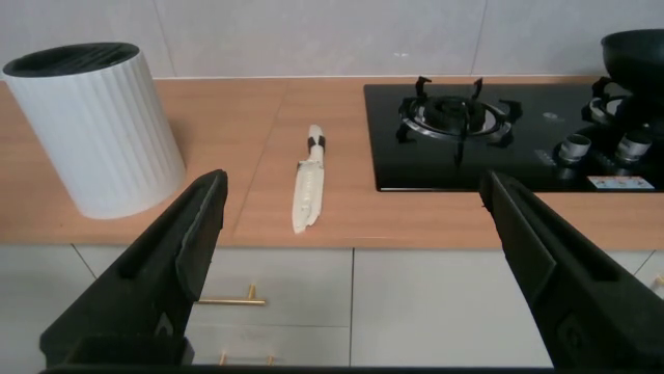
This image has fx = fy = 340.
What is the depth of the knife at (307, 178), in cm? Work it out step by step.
Actual size ≈ 4.3 cm
Opposite edges: (296, 178), (323, 180)
Apparent size = √((323 − 296)² + (180 − 178)²) = 27 px
Depth = focal length × actual size / apparent size = 340 × 4.3 / 27 = 54.1 cm
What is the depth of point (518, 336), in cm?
69.7
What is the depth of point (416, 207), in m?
0.497
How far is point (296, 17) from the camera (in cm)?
82.2
